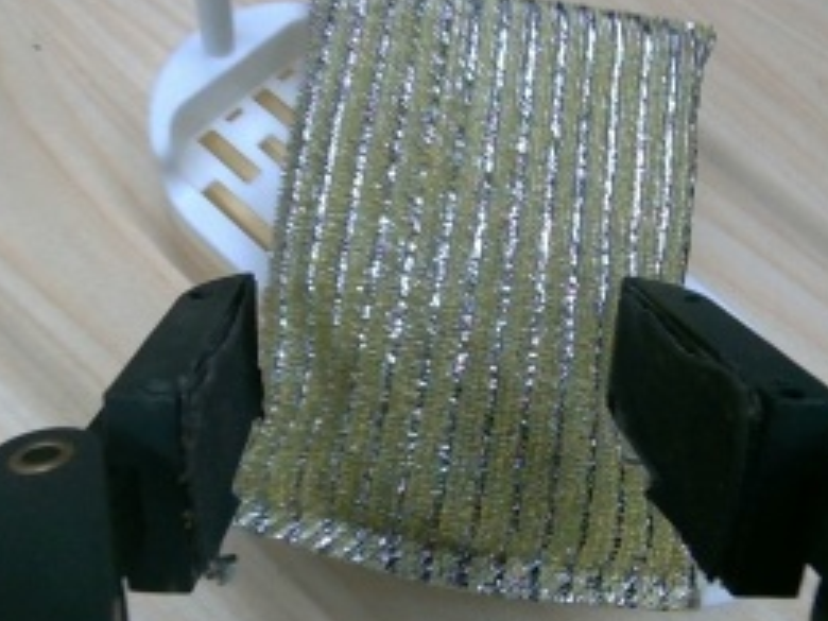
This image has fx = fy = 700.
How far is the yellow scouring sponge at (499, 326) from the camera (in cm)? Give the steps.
Physical size: about 11.6 cm
Endpoints: (461, 586), (547, 0)
Apparent size = sqrt((547 - 461)^2 + (586 - 0)^2) = 592 px
Depth = focal length * physical size / apparent size = 700 * 11.6 / 592 = 13.7 cm
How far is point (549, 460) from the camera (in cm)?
11.1
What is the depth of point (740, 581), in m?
0.072
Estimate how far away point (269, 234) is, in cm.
15.9
